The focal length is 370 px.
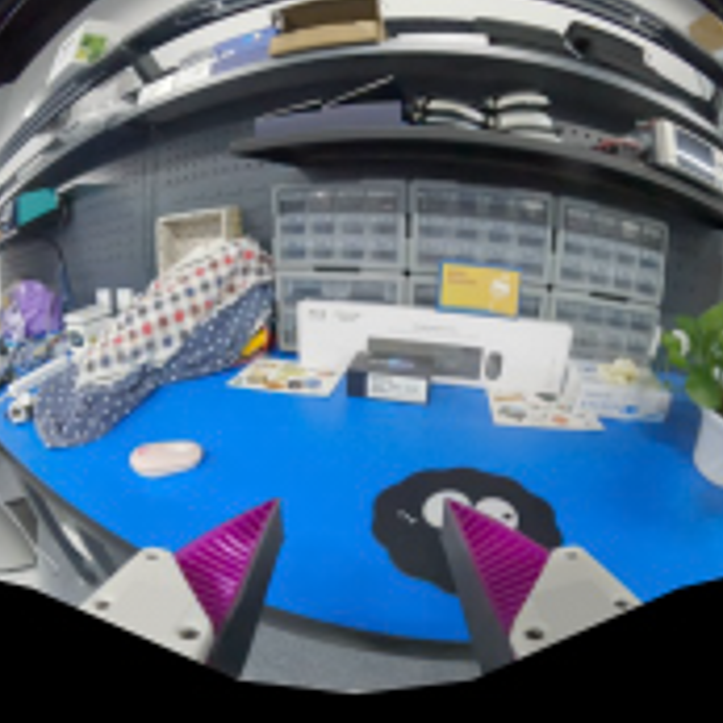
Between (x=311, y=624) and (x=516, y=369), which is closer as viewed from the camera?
(x=311, y=624)

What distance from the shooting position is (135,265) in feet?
3.53

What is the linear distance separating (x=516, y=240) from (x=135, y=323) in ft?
2.52

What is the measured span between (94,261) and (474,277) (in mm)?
1397

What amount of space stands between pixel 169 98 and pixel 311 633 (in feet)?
3.59

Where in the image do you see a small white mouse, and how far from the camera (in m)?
[165,457], 0.413 m

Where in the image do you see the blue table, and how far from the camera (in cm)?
(307,461), 47.0 cm

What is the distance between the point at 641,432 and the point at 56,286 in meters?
2.15

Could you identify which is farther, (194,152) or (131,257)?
(131,257)

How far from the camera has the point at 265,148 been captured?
56.4cm

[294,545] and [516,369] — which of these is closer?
[294,545]

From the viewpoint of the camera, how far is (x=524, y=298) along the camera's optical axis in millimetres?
674

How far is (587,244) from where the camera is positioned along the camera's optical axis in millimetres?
600

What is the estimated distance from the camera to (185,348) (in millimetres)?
688

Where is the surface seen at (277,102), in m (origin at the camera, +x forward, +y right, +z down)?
(0.783, -0.222, -0.699)

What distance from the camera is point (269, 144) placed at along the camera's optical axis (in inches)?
21.46

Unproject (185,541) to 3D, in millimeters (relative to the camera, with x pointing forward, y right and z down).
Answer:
(319, -184, 189)

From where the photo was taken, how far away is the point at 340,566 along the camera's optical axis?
12.17 inches

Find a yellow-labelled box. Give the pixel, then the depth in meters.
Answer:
(482, 294), 0.629 meters

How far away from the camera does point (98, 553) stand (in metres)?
0.65
